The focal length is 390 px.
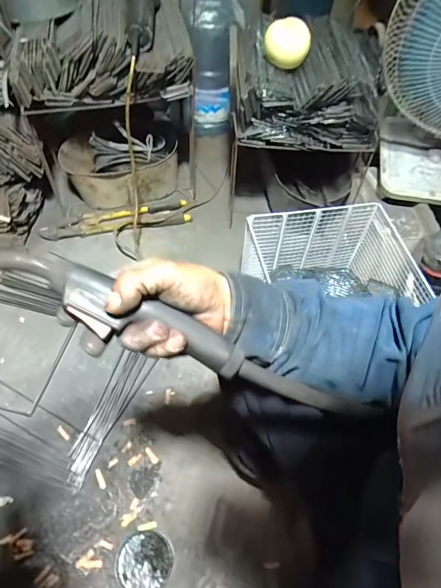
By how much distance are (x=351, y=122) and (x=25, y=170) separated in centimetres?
78.5

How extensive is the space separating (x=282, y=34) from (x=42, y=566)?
1.06m

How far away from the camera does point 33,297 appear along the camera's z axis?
990mm

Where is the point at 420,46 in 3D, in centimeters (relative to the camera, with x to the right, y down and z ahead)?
(35.9, -44.3, 69.3)

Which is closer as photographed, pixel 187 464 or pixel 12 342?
pixel 187 464

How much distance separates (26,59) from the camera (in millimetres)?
789

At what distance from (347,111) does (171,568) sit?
3.110ft

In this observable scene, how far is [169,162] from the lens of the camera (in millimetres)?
1049

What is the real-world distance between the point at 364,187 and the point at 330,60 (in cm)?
34.4

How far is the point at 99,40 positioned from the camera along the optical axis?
0.79 metres

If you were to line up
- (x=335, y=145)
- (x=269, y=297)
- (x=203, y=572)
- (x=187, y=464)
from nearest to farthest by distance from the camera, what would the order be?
(x=269, y=297)
(x=203, y=572)
(x=187, y=464)
(x=335, y=145)

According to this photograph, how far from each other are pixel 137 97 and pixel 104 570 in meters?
0.95

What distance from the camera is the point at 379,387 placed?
0.35 metres

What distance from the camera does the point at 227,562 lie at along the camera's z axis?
0.70 m

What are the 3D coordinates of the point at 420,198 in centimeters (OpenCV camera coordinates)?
(47.1, -22.4, 91.2)

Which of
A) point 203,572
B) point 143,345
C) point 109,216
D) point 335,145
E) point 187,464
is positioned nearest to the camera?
point 143,345

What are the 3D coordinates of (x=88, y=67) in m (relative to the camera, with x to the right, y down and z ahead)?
(-0.278, -0.480, 0.818)

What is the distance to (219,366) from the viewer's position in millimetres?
304

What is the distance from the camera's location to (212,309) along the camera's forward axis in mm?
315

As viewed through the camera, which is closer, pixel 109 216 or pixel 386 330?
pixel 386 330

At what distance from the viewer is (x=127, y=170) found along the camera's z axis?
103.2 cm

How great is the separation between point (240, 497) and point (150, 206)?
79.9 centimetres

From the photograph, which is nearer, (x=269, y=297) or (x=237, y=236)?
(x=269, y=297)
